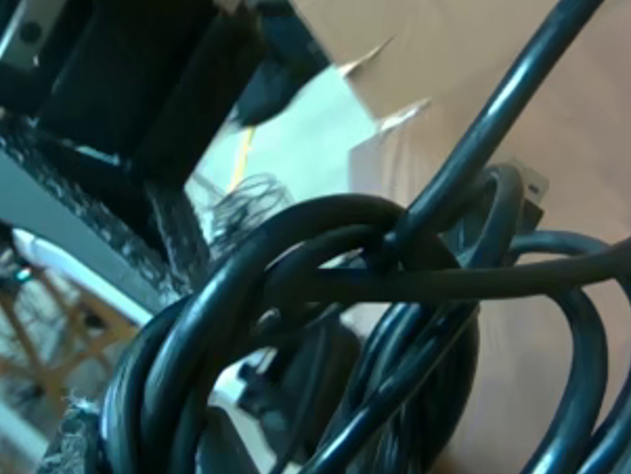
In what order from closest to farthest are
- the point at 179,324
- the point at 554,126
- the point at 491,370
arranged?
the point at 179,324 < the point at 491,370 < the point at 554,126

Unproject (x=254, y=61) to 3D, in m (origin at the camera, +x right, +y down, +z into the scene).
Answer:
(-0.016, -0.046, 0.178)

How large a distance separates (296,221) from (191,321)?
20 millimetres

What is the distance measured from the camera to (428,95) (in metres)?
0.940

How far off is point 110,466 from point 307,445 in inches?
14.86

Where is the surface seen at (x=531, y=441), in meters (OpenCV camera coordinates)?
(0.142, 0.138, 0.515)

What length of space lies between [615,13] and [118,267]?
2.809 feet

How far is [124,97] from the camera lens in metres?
0.168

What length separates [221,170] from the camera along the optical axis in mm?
3154

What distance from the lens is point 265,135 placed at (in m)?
3.176

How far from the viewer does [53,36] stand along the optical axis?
0.152 meters

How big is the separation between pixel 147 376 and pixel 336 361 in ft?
1.226

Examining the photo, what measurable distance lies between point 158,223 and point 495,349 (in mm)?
473

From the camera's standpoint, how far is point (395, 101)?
945 millimetres

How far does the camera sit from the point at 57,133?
161 mm

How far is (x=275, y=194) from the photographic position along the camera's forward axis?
2.672 meters

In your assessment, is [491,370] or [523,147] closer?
[491,370]

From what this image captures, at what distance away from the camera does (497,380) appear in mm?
567

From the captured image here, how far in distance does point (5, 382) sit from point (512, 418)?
7.244 feet

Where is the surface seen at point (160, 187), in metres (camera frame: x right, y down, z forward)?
(-0.040, -0.013, 0.172)

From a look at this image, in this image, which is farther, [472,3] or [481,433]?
[472,3]

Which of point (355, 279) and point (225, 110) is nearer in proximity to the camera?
point (355, 279)

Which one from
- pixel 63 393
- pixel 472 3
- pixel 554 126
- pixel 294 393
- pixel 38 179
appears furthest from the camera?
pixel 63 393
